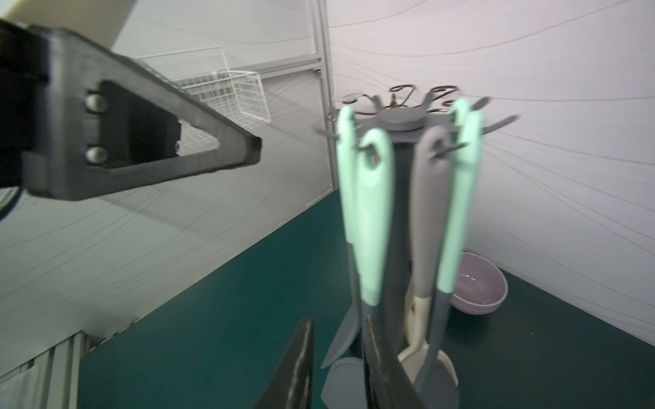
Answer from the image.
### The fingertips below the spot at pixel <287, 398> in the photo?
no

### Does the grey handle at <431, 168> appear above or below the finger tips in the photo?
above

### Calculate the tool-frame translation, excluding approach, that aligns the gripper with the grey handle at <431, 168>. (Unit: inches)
1.6 in right / 2.1 in up

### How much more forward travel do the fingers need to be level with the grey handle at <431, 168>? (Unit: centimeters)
3.4 cm

